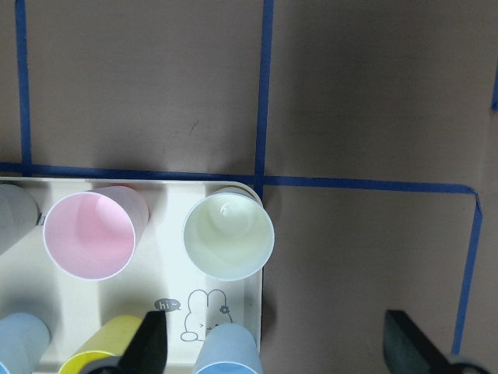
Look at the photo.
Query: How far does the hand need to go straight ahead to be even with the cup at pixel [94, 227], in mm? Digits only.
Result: 199
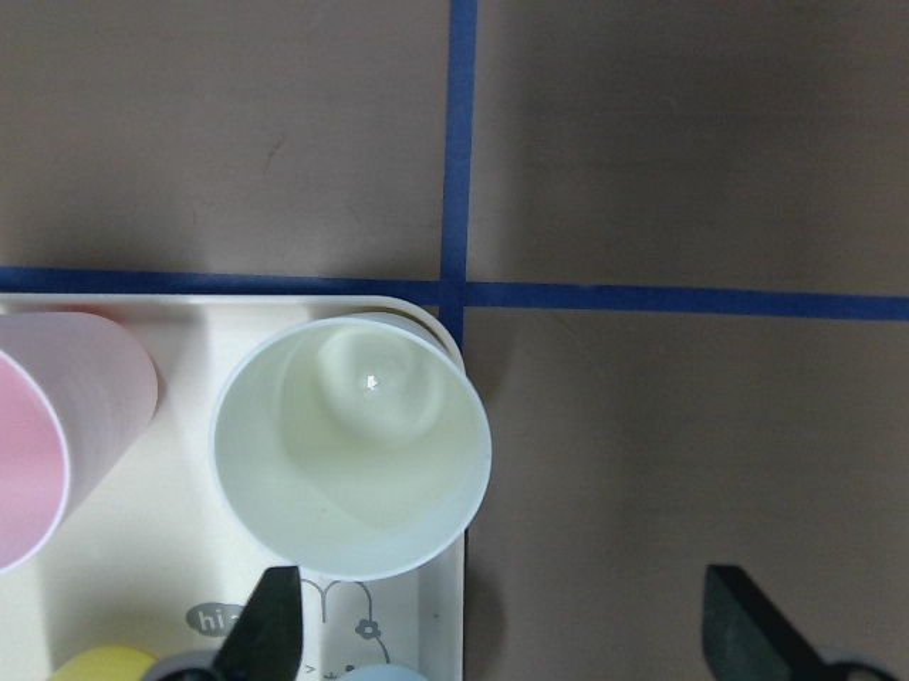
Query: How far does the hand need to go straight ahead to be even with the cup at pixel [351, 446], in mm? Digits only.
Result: 106
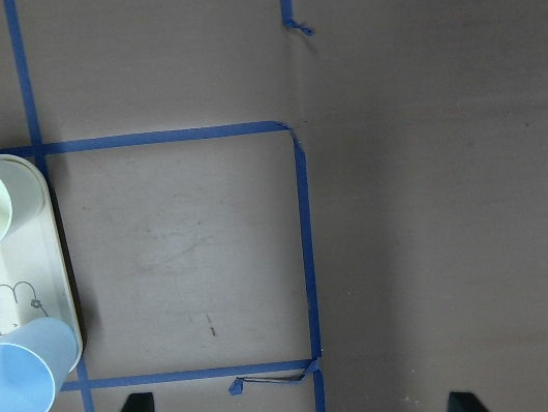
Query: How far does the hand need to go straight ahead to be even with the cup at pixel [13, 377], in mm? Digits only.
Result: 277
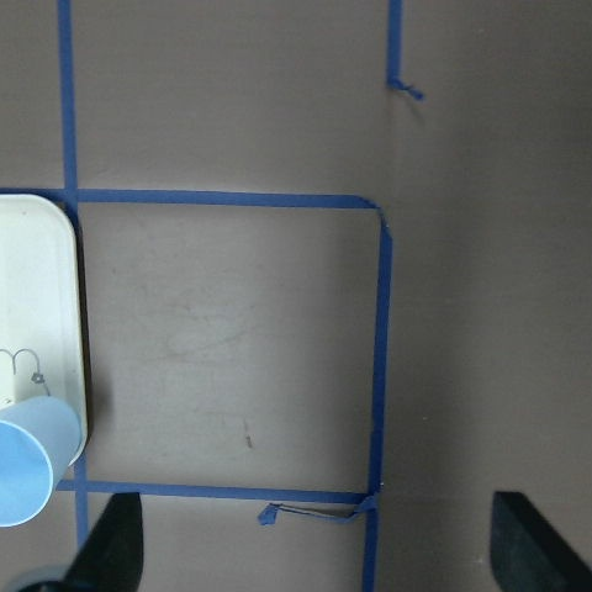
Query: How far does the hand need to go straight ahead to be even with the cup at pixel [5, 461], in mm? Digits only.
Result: 268
